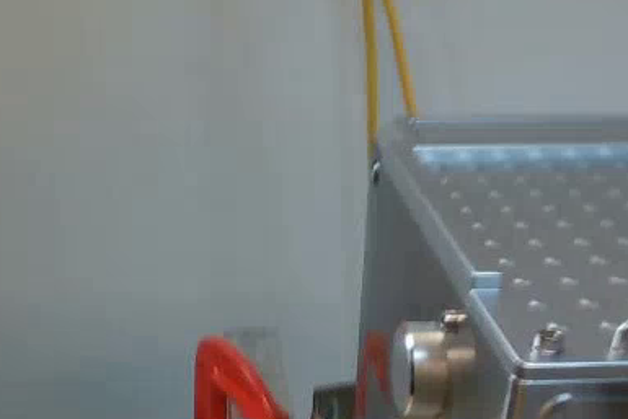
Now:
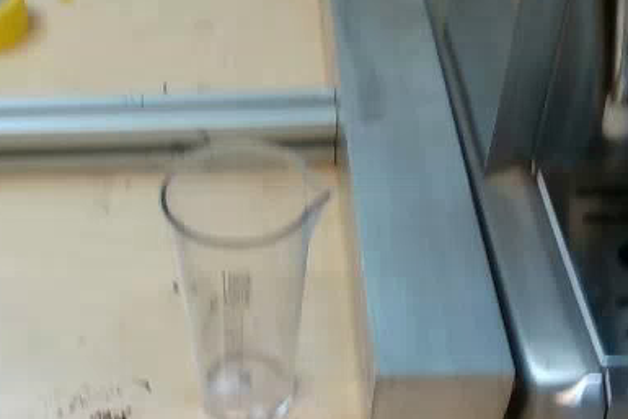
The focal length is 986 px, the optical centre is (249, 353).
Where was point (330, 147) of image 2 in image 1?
out of view
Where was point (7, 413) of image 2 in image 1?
out of view
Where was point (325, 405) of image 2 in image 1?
out of view
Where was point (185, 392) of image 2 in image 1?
out of view
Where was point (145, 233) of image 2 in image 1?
out of view
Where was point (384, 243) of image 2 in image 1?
out of view
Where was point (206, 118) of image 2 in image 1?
out of view
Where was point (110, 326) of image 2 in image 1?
out of view
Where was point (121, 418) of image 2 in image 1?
out of view
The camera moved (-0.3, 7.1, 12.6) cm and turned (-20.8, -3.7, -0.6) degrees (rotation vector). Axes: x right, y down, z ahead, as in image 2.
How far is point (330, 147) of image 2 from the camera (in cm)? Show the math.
In image 1: out of view, so can't triangulate
Estimated depth ≈ 50.1 cm
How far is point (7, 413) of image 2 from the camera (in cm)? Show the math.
In image 1: out of view, so can't triangulate
Estimated depth ≈ 41.4 cm
